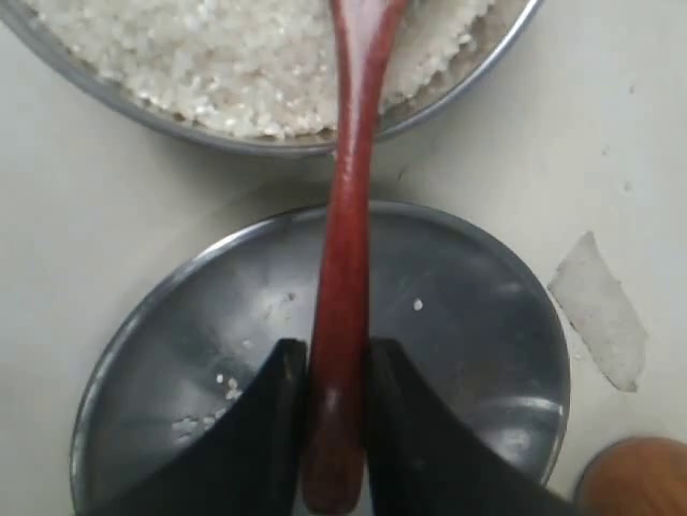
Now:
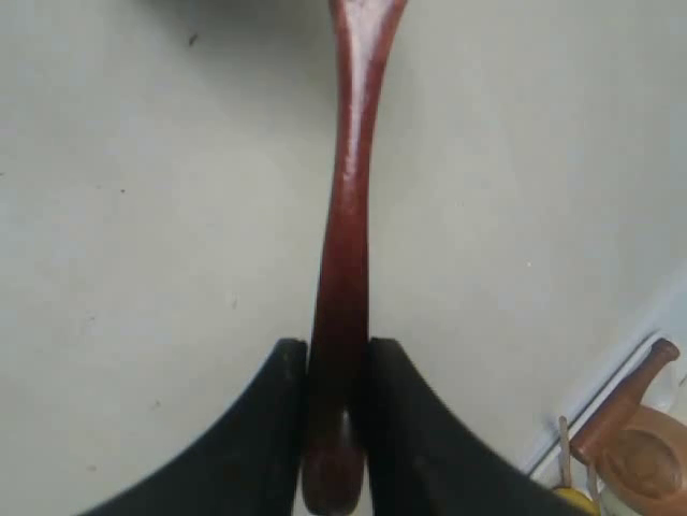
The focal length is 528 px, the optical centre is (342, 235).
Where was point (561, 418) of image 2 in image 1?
out of view
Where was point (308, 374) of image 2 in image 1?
on the gripper
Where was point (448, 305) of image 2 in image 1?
out of view
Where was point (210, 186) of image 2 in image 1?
out of view
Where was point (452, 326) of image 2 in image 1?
out of view
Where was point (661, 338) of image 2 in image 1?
out of view
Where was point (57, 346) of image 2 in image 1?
out of view
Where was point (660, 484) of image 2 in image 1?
out of view
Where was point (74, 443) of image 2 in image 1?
out of view
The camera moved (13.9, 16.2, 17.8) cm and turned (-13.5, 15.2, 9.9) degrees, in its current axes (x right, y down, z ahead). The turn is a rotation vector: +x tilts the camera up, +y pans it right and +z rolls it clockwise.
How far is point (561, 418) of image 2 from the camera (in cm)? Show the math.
Same point in image 1: out of view, so can't triangulate
Depth ~ 48.8 cm
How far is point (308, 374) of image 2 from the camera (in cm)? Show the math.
Same point in image 1: it moves with the camera, so can't triangulate
Depth ~ 10.5 cm
